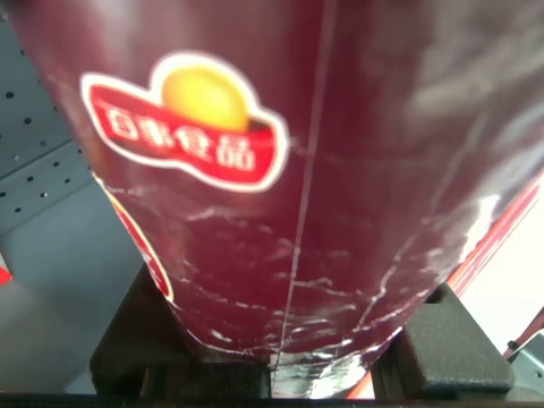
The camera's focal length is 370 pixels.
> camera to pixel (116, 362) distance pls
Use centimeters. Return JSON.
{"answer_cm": 6.7}
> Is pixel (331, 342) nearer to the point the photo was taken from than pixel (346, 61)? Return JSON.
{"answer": false}
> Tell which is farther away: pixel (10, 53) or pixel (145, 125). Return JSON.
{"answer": "pixel (10, 53)"}
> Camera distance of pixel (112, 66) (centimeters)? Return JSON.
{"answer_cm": 3.2}
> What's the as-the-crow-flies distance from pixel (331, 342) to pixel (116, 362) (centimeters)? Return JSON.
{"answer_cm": 4.0}
